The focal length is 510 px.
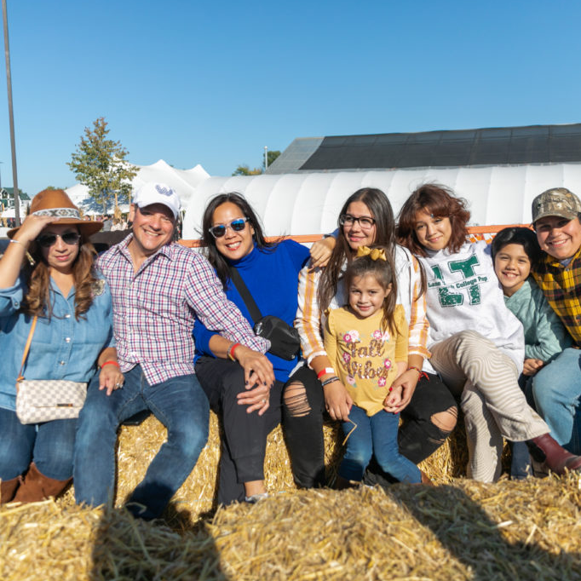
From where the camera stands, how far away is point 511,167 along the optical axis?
15.3 metres

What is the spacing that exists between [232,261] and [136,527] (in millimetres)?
2056

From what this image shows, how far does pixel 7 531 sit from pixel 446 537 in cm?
158

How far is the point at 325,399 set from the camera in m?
3.15

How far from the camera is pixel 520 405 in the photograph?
9.48 ft

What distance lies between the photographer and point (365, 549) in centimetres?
174

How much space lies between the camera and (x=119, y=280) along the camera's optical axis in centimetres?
324

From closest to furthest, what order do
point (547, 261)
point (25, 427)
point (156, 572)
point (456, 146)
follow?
1. point (156, 572)
2. point (25, 427)
3. point (547, 261)
4. point (456, 146)

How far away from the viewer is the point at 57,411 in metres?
2.84

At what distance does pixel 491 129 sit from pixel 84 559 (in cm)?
2634

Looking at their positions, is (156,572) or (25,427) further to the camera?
(25,427)

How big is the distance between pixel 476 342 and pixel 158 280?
203 cm

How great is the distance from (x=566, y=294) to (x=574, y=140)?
21.3m

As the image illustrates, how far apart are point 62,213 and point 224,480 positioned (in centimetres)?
182

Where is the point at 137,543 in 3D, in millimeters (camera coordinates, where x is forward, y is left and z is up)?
(1813, 546, -902)

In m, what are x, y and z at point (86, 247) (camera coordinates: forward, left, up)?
(3.11, 1.25, 0.26)

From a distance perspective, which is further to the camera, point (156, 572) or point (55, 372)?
point (55, 372)

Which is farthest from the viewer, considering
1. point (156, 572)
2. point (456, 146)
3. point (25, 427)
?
point (456, 146)

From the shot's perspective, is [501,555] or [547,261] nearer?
[501,555]

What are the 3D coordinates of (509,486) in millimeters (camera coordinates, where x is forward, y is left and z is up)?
(2236, -970, -864)

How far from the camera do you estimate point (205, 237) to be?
3613mm

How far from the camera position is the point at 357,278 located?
122 inches

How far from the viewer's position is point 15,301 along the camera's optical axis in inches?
109
